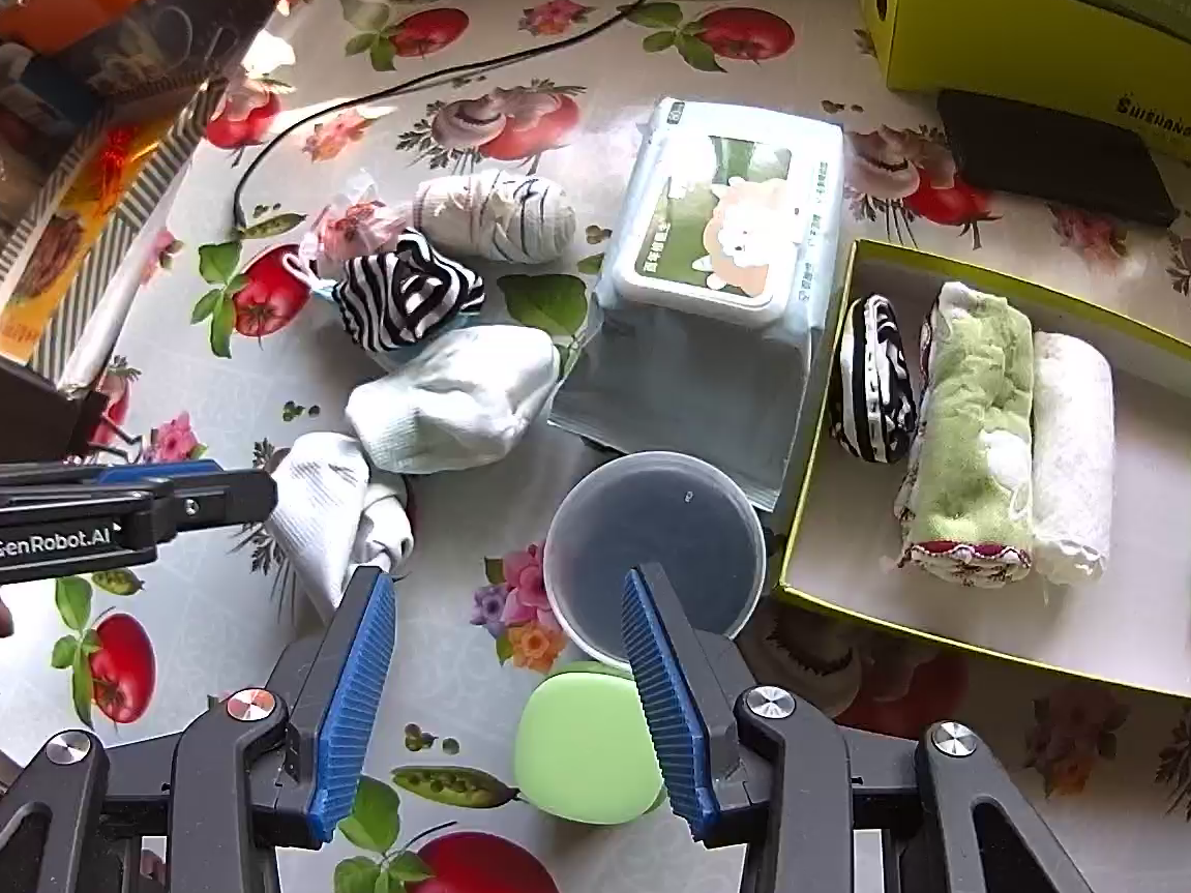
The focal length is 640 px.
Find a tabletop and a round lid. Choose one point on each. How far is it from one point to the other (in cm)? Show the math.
Tabletop: at (258, 377), depth ≈ 35.5 cm
Round lid: at (652, 543), depth ≈ 19.3 cm
Gap in the image plane ≈ 20.1 cm
Depth gap = 35.5 - 19.3 = 16.2 cm
Straight-line distance = sqrt(gap in the image plane^2 + depth gap^2) = sqrt(20.1^2 + 16.2^2) = 25.8 cm
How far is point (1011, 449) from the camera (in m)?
0.181
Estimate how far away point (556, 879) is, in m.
0.207
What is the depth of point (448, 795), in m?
0.234
